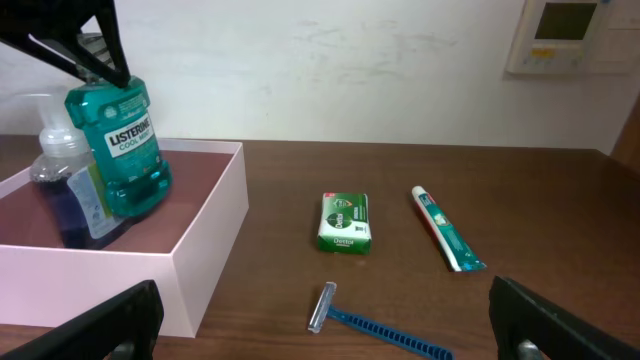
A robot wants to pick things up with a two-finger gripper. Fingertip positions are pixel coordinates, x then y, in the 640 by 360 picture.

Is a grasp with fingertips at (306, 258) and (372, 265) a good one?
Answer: No

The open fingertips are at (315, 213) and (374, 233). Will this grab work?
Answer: Yes

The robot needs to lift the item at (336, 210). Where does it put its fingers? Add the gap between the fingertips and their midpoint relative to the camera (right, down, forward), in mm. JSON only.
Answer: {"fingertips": [[312, 225], [375, 230]], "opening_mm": 75, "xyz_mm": [31, 58, 384]}

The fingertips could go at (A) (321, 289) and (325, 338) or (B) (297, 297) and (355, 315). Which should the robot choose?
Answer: B

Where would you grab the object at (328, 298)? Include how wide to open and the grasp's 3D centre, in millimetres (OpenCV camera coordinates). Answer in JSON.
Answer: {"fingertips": [[306, 305], [340, 318]], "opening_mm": 32, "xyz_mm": [5, 116, 283]}

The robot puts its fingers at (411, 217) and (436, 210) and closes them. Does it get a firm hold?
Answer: Yes

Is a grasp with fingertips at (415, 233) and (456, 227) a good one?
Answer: Yes

